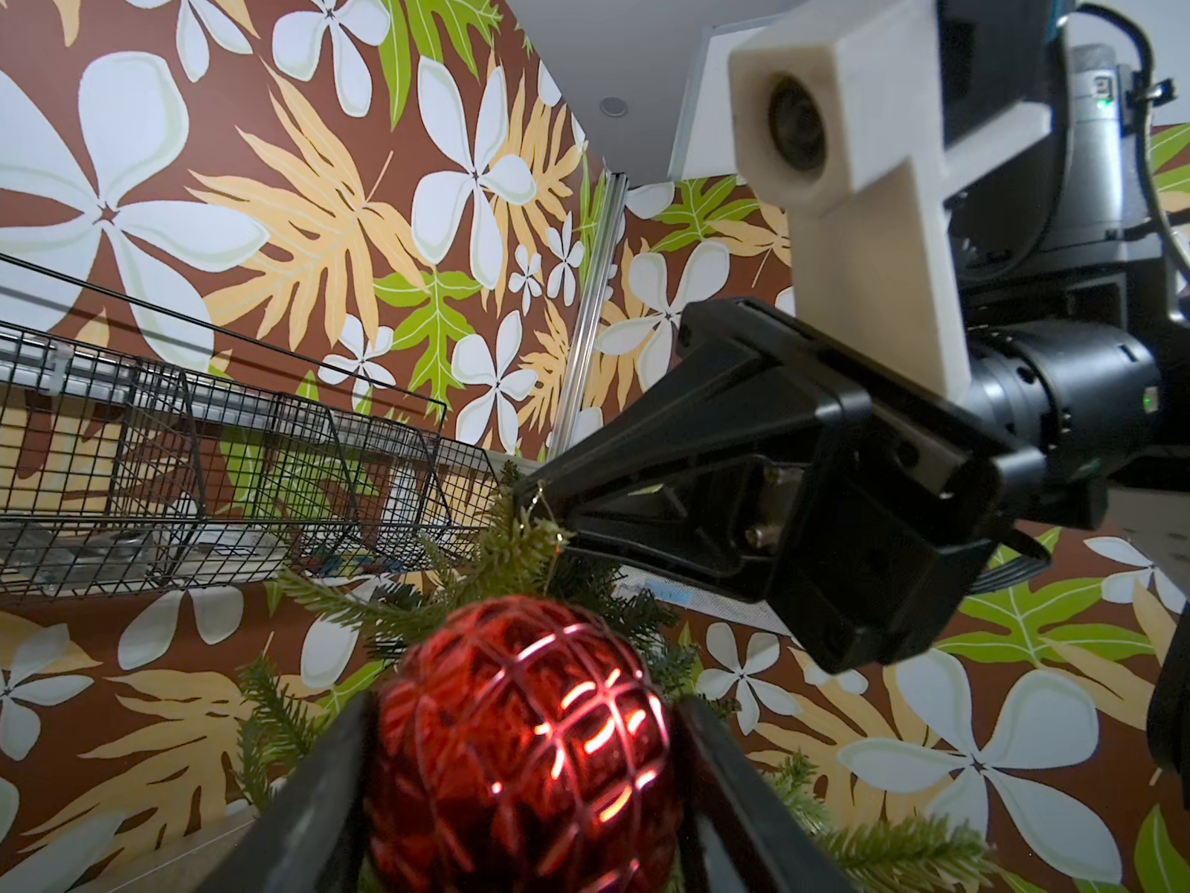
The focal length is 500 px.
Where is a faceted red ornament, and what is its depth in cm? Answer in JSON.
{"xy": [520, 767], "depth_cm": 6.6}
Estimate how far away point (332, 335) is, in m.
0.527
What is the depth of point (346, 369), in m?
0.507
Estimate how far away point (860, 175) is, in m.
0.093
